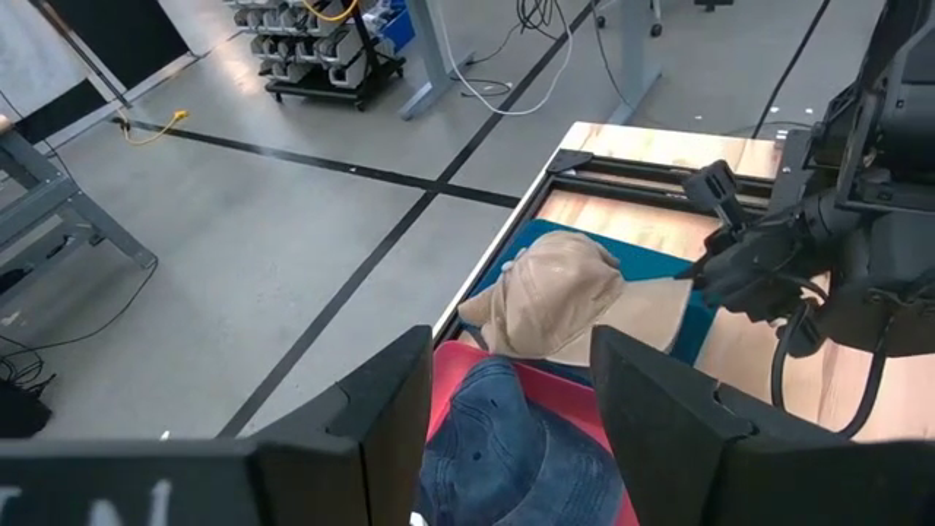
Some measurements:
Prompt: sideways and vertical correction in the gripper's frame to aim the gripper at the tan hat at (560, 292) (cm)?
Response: Right by 7.5 centimeters / down by 12.6 centimeters.

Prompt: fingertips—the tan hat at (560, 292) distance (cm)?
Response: 36.2 centimeters.

